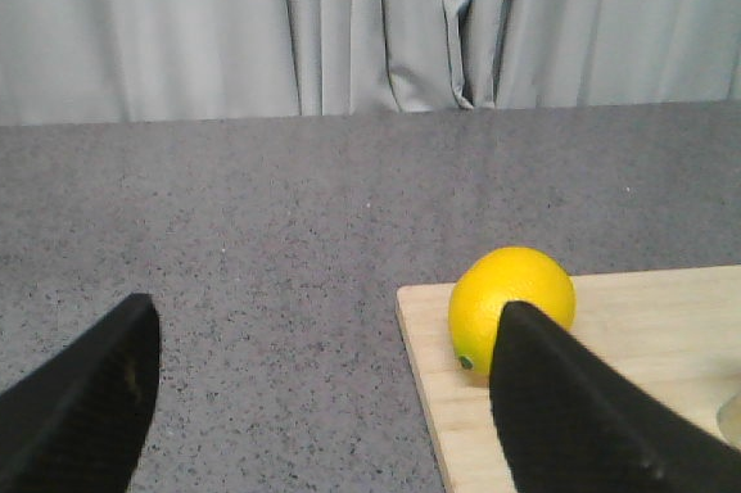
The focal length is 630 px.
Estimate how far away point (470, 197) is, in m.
0.59
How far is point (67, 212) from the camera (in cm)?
56.8
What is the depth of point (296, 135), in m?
0.70
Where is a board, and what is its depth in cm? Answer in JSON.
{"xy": [665, 328], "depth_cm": 41.9}
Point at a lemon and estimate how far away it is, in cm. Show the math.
Position in the image: (514, 274)
Endpoints: (451, 335), (563, 270)
Apparent span = √((563 − 451)² + (335 − 270)²) = 129 px
Actual span ≈ 7.7 cm
Distance = focal length × actual span ÷ apparent span = 630 × 7.7 ÷ 129 = 37.6 cm
